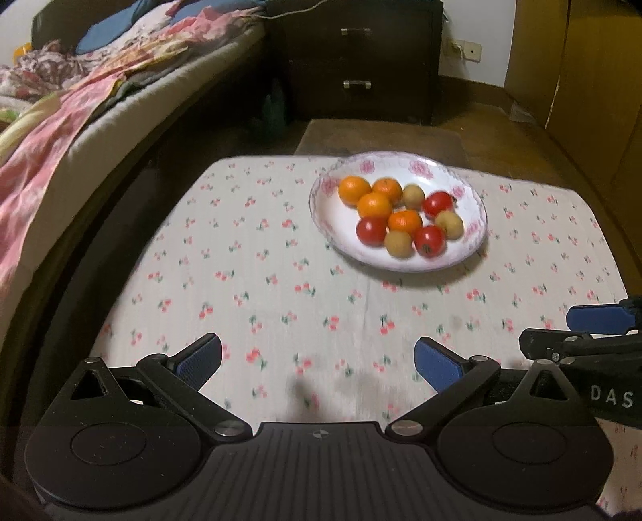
### For this image, determine the depth of the cherry-print cloth at (249, 281). Report lengths in inches. Number only.
11.0

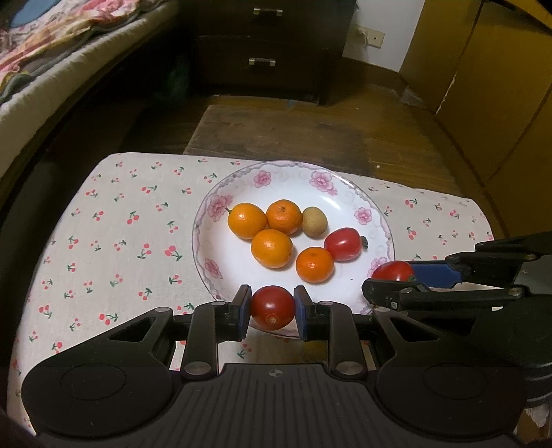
### For this image, determine the depth of the cloth-covered table at (114, 241). Report lengths in inches. Number only.
9.1

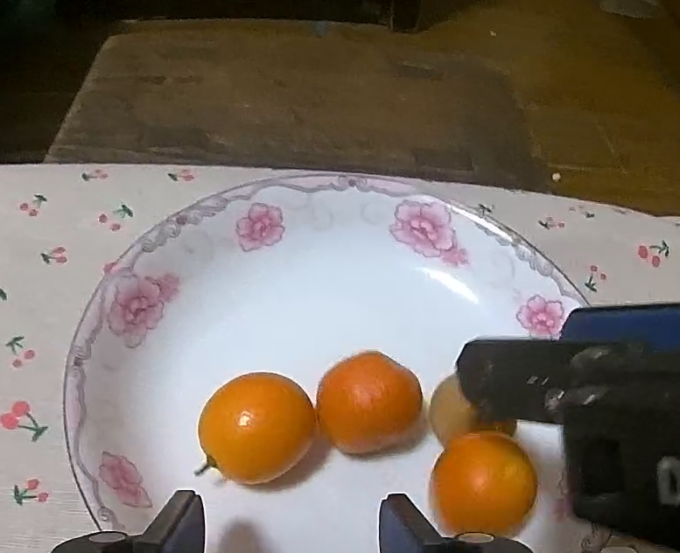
### For this image, determine the depth of pixel (668, 283). Report lengths in inches. Number only.
11.3

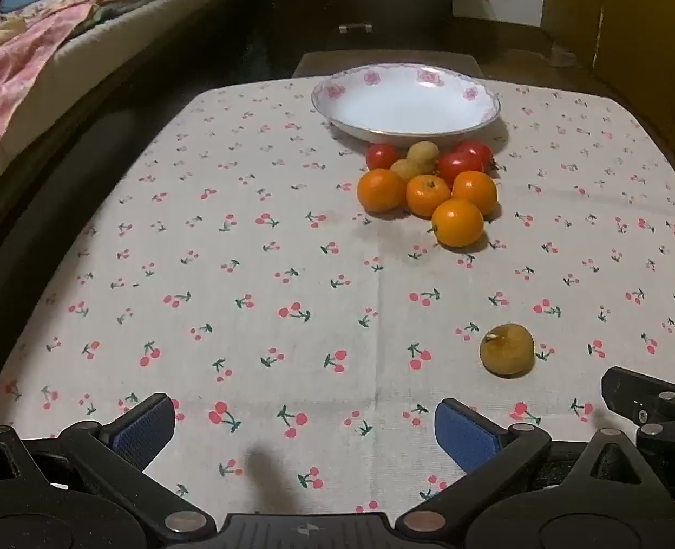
### For this image, determine the depth of the lone tan fruit at (508, 349). Report lengths in inches. Number only.
7.7

